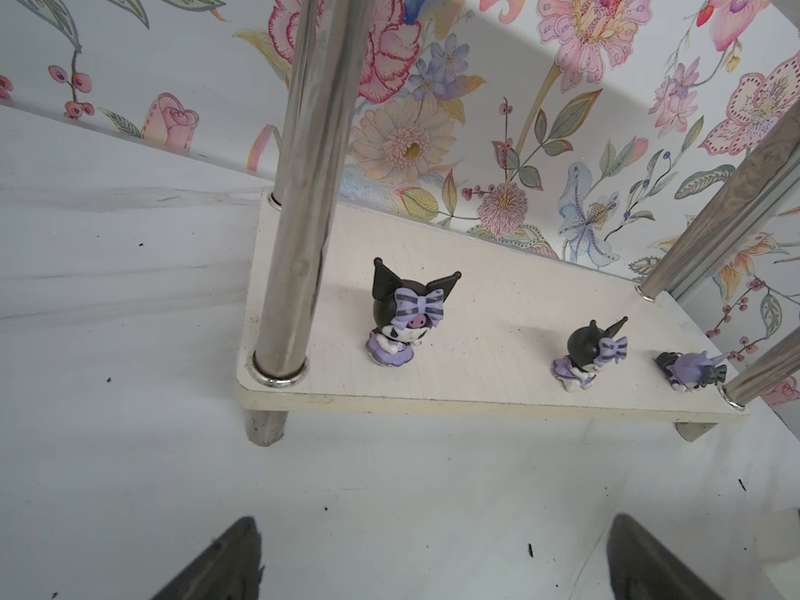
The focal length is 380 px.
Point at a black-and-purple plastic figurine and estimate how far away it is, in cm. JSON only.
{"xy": [595, 346], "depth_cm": 27.2}
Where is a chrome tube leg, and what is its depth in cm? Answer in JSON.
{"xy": [717, 228], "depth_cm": 44.5}
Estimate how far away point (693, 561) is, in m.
0.32
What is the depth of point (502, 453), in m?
0.31
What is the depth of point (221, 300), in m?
0.30
